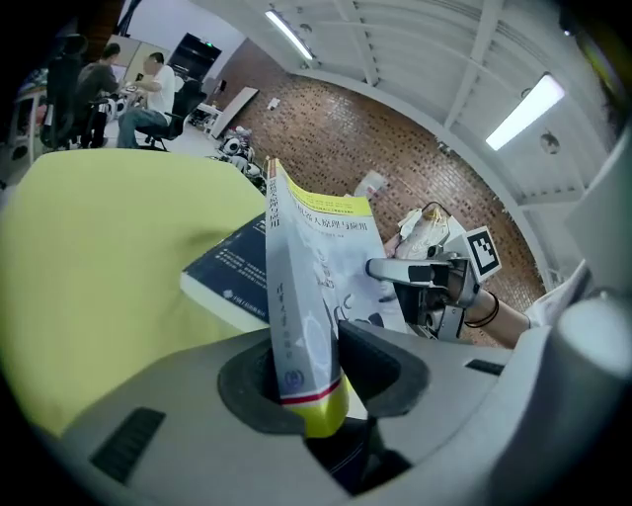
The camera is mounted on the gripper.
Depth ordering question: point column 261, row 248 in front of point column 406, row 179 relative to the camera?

Yes.

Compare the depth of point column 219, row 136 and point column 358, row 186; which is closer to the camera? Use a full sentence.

Comparing how far point column 219, row 136 and point column 358, row 186 are from the camera, the nearer is point column 358, row 186.

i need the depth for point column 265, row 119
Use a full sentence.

The picture puts point column 265, row 119 at a depth of 2.79 metres.

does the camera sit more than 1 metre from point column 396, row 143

Yes.

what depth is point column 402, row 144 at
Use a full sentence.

By my estimate, point column 402, row 144 is 1.89 metres from the camera.

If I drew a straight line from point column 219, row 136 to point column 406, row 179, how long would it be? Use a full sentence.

Point column 219, row 136 and point column 406, row 179 are 4.63 metres apart.

